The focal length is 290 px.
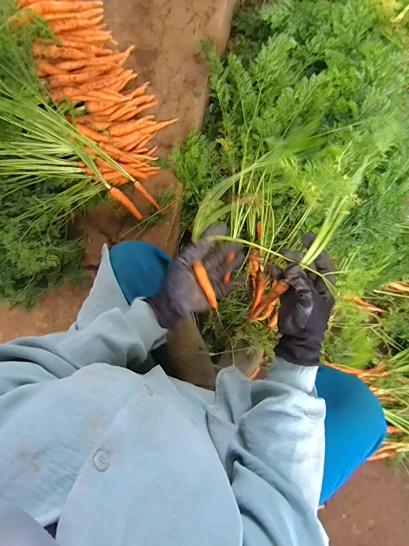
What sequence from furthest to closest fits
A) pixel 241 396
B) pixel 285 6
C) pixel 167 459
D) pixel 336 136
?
pixel 285 6, pixel 336 136, pixel 241 396, pixel 167 459

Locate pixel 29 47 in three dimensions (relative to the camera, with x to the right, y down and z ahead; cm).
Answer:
(-31.5, -40.7, 51.7)

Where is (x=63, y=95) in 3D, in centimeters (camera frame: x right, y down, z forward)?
(-27.4, -34.4, 55.6)

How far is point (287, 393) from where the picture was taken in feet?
1.219

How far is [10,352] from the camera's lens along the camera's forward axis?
338 mm

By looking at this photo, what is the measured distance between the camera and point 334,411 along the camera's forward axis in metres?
0.446

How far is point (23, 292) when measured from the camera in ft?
1.983

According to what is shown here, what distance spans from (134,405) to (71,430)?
0.068m

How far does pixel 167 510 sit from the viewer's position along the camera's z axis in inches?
8.46

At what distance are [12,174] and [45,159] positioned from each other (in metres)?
0.073

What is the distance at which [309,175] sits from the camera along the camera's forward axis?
43.9 cm

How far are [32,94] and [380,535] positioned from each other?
116.9 cm

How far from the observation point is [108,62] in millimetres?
584

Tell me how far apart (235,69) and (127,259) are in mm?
467

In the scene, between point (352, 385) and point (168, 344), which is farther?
point (168, 344)

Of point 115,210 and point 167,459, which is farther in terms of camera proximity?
point 115,210

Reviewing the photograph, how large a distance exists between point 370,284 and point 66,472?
0.734 meters

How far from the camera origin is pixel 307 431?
0.360 metres

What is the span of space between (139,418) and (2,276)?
1.570ft

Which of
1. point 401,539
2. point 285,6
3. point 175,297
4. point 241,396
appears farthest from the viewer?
point 285,6

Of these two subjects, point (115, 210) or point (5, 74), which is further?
point (115, 210)

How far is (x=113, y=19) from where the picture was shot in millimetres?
773

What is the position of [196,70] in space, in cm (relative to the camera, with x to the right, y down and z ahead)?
(-2.0, -52.7, 74.4)
